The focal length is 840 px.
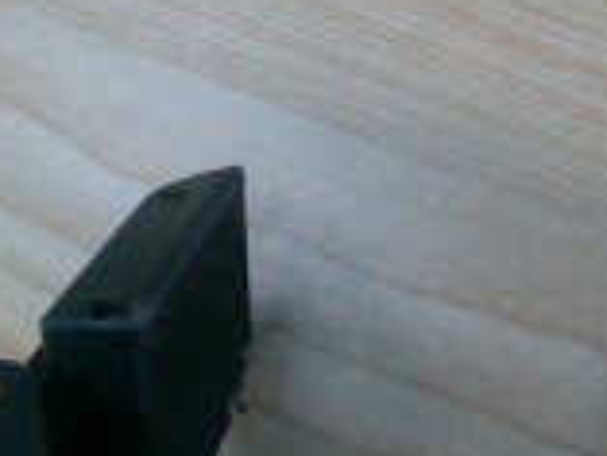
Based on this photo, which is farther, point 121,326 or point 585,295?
point 585,295

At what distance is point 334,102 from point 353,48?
0.01 m

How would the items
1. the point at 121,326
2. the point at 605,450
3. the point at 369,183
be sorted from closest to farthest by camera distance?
the point at 121,326, the point at 605,450, the point at 369,183

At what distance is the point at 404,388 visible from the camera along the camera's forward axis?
0.10m

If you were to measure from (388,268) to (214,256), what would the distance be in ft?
0.12

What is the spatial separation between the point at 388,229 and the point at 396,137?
0.01m

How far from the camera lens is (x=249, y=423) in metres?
0.10

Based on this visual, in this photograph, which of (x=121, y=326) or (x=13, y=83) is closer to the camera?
(x=121, y=326)

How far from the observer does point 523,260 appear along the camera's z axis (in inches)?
4.32

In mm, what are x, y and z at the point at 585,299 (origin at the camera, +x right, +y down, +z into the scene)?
(37, 9, 106)

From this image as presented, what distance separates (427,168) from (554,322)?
0.03 m

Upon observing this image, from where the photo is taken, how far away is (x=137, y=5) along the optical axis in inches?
5.41

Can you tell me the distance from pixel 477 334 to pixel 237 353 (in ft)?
0.10

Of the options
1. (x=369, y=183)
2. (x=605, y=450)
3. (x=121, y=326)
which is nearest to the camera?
(x=121, y=326)

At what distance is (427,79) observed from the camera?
0.12 metres

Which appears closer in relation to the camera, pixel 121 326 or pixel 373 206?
pixel 121 326

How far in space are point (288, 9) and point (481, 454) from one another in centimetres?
7.5

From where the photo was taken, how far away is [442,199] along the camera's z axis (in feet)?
0.38

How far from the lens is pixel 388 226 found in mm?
114

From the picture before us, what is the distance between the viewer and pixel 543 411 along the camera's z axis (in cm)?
10.0

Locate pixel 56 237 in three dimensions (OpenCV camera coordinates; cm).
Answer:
(-3.3, 0.1, 11.9)

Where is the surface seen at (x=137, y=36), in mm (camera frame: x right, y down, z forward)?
(-26, -30, 134)

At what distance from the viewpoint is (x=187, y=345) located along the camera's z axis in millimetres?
73
